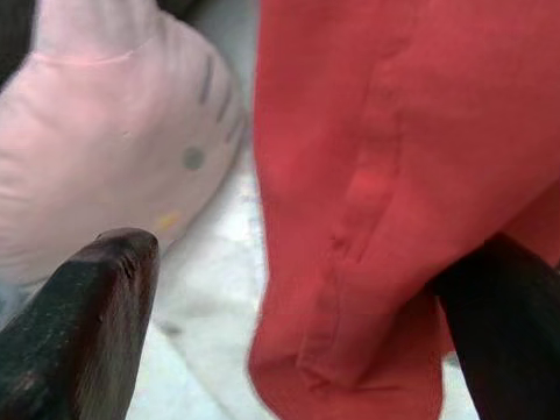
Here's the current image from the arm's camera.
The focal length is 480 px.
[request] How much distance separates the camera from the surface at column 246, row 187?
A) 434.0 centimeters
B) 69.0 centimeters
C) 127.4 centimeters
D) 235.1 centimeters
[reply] B
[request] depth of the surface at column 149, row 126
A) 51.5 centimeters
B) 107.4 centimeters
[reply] A
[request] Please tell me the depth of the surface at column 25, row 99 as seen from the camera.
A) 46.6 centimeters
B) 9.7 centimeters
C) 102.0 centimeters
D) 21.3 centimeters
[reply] A
